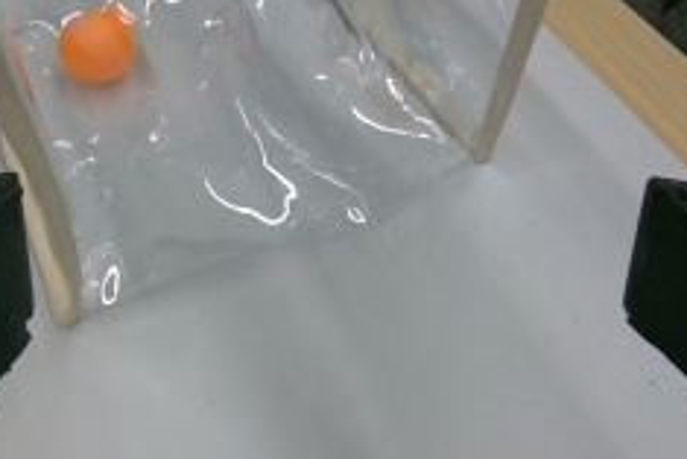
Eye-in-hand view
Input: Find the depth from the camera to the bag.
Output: 0.408 m
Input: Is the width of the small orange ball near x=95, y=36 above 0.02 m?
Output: yes
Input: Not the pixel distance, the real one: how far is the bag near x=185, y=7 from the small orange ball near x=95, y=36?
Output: 0.074 m
